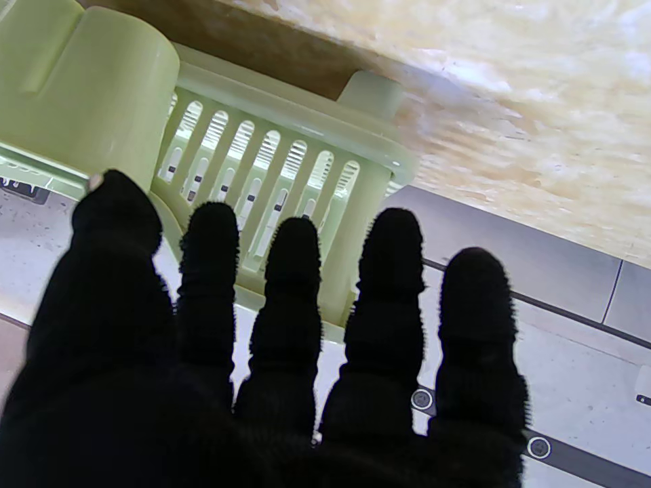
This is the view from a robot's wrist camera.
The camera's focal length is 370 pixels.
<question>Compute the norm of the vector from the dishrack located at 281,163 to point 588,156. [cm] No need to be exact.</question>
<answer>I get 22 cm.</answer>
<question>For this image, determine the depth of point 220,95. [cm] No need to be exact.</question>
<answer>Estimated at 25 cm.</answer>
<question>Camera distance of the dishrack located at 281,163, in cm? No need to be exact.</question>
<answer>It's 26 cm away.</answer>
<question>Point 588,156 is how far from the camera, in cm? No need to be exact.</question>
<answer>Somewhere near 29 cm.</answer>
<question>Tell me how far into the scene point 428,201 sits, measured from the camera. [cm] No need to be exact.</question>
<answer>It's roughly 54 cm from the lens.</answer>
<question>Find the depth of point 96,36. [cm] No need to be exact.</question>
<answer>Looks like 20 cm.</answer>
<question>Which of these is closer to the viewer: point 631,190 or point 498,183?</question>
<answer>Point 631,190 is nearer the lens.</answer>
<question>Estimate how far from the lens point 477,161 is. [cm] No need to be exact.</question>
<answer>Maybe 37 cm.</answer>
